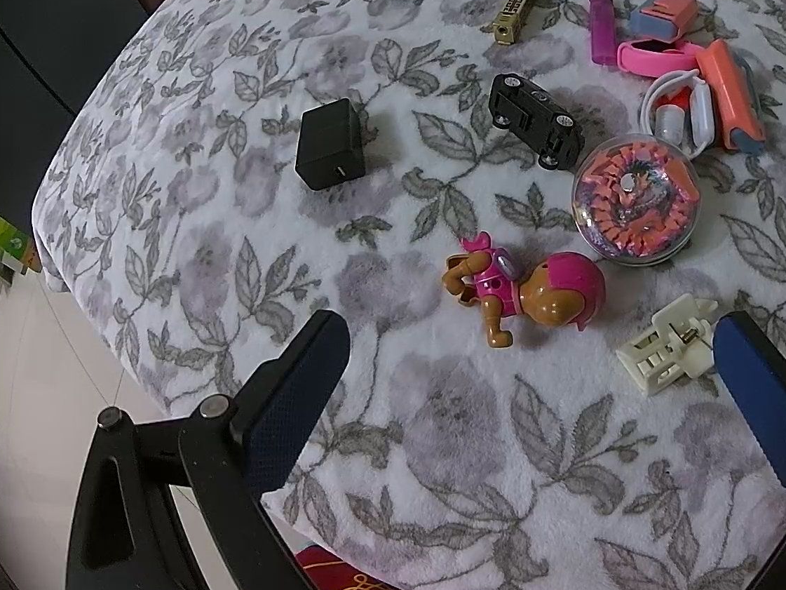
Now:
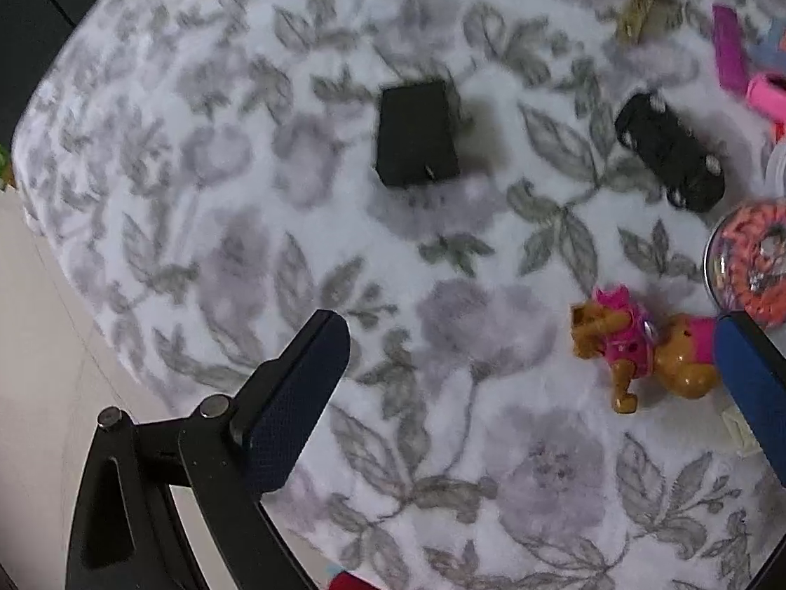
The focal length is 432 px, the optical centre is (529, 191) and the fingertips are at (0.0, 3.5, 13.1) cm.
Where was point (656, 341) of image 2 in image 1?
[514, 275]
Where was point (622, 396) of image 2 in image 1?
[494, 331]
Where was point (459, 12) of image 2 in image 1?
[368, 50]
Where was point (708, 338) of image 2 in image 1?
[569, 269]
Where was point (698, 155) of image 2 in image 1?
[551, 116]
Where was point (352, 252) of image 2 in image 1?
[288, 243]
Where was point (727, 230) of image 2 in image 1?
[586, 175]
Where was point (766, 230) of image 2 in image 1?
[624, 168]
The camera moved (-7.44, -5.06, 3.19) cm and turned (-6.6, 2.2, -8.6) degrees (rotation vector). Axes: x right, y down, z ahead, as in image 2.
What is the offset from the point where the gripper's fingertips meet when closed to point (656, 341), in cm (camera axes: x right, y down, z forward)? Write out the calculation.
In image 1: (514, 275)
Lens distortion: small
Corrected for the turn = (514, 275) rotated by (6.6, -2.2, 8.6) degrees = (489, 220)
Disparity in x = 489 - 656 = -167 px
Pixels from centre = 489 - 529 = -40 px
Depth = (focal length * move right - pixels from centre * move ahead) / disparity = (432 * (-7.44) - (-40) * 3.19) / (-167) = (-3214.08 - (-127.6)) / (-167) = -3086.48 / (-167) = 18.5 cm
Right of the camera ~ 5.8 cm
Down from the camera ~ 6.9 cm
From the fingertips = (right, down, depth) - fingertips = (5.8, 6.9, 18.5) - (0.0, 3.5, 13.1) = (5.8, 3.4, 5.4) cm
Between the fingers? no
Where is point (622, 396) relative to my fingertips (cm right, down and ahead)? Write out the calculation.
In image 1: (494, 331)
Lens distortion: too large to triangulate
Estimated depth ~ 17.5 cm
Right of the camera ~ 4.2 cm
Down from the camera ~ 9.2 cm
From the fingertips = (right, down, depth) - fingertips = (4.2, 9.2, 17.5) - (0.0, 3.5, 13.1) = (4.2, 5.7, 4.4) cm
Between the fingers? no
